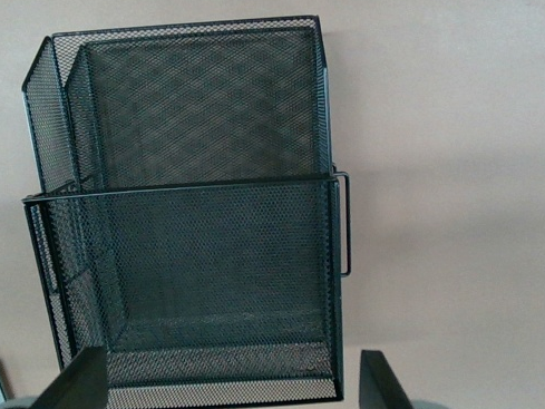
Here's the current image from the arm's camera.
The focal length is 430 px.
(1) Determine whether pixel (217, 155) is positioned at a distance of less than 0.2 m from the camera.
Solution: no
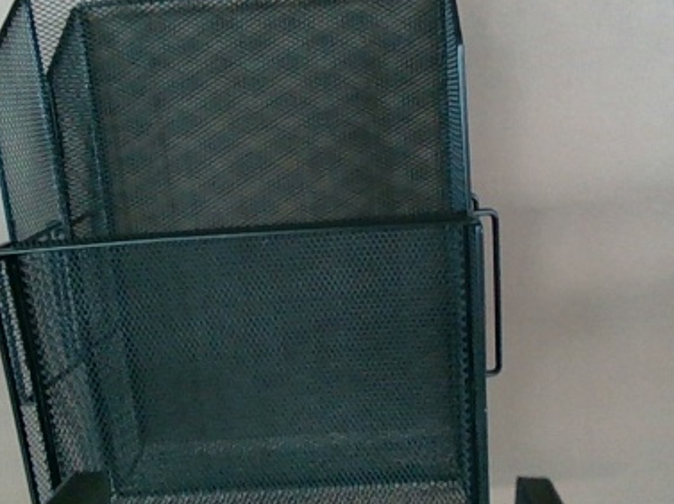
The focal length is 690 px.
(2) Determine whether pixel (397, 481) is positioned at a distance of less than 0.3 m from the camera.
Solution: no
